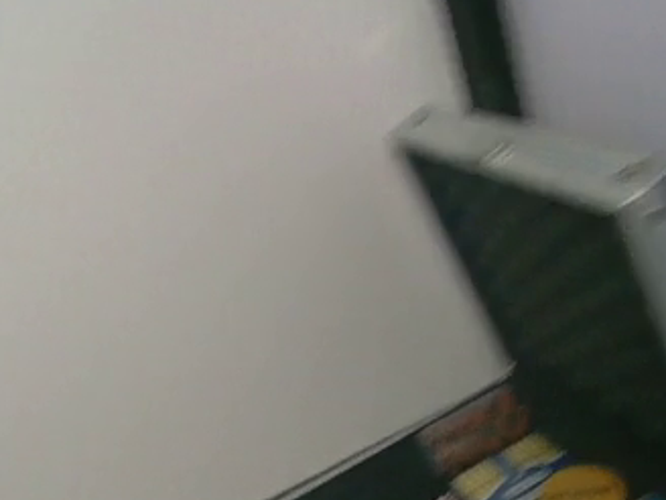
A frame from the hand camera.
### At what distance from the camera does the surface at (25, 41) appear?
435 millimetres

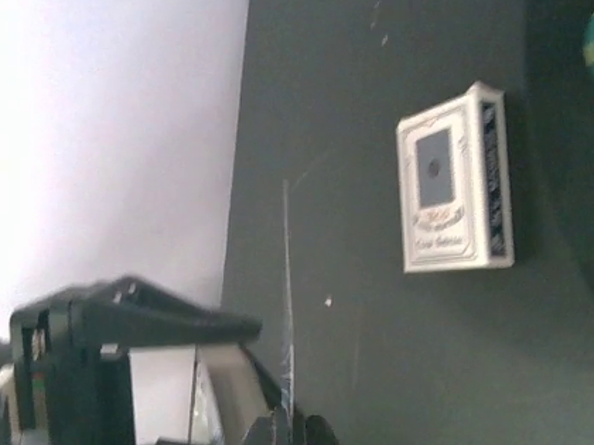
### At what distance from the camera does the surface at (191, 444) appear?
278 millimetres

